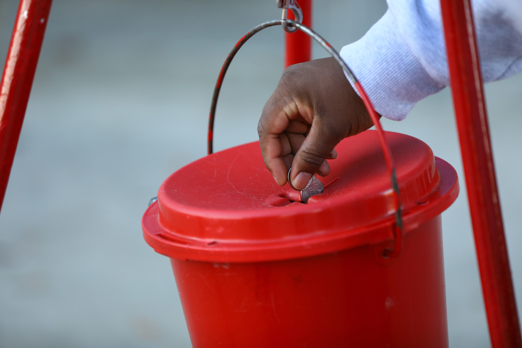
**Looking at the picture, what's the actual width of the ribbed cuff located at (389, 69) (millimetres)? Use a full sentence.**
To fit around the ribbed cuff located at (389, 69), the fingers should spread 74 millimetres.

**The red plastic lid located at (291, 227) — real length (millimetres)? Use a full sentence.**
The actual length of the red plastic lid located at (291, 227) is close to 268 millimetres.

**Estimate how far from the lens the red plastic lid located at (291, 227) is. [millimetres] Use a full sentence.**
Seen from the camera, the red plastic lid located at (291, 227) lies at a depth of 518 millimetres.

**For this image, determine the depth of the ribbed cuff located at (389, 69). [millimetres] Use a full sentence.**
In camera coordinates, the ribbed cuff located at (389, 69) has a depth of 557 millimetres.

